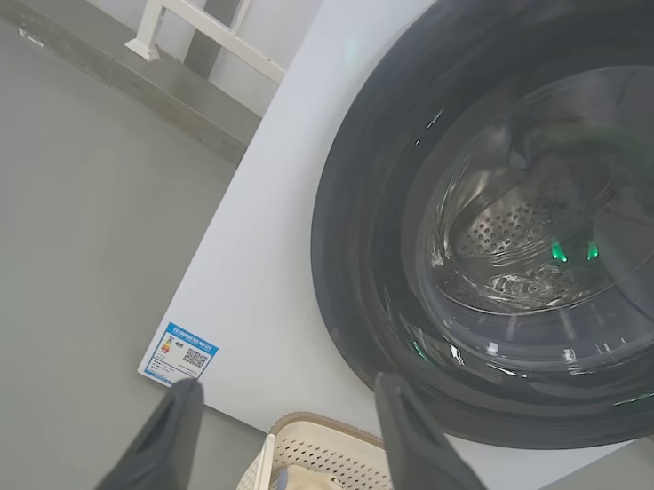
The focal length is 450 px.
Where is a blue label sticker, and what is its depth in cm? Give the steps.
Position in the image: (180, 358)
Edge pixels: (156, 346), (202, 371)
Apparent size = √((202 − 156)² + (371 − 346)²) = 52 px
Real size ≈ 6.3 cm
Distance from the camera = focal length × real size / apparent size = 450 × 6.3 / 52 = 54.5 cm
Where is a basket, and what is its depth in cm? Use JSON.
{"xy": [311, 442], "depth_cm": 54.5}
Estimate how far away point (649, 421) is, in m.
0.45
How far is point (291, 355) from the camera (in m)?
0.51
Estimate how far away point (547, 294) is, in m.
0.47
